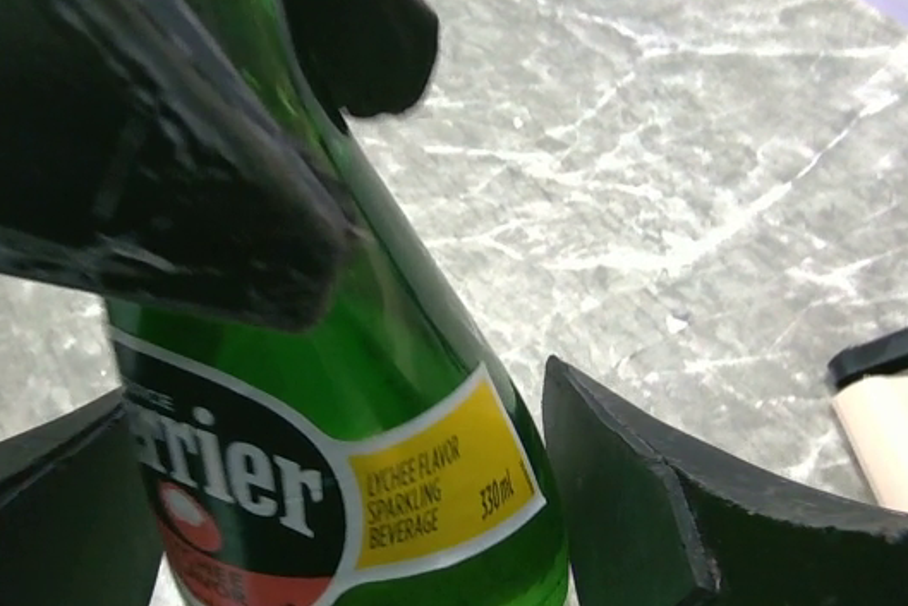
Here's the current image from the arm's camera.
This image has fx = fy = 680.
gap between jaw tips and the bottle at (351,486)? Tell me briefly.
About 6.7 cm straight-line.
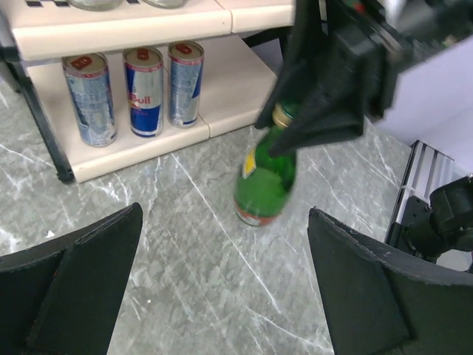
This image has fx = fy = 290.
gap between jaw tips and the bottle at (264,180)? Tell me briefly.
About 15.1 cm straight-line.
